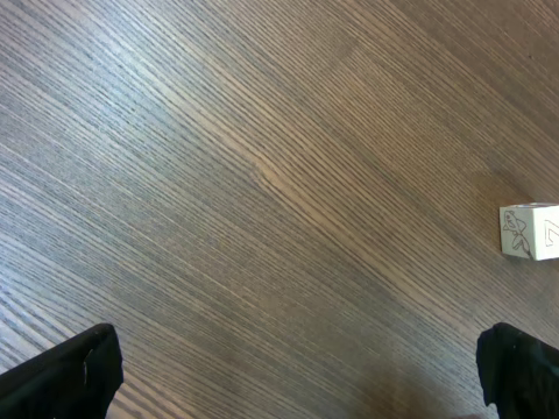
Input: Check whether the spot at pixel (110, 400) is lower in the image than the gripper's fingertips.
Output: yes
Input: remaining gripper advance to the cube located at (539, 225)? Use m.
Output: 0.117 meters
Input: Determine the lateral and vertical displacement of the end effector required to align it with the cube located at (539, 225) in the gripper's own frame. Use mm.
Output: 132 millimeters right, 29 millimeters down
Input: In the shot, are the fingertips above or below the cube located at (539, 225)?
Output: below
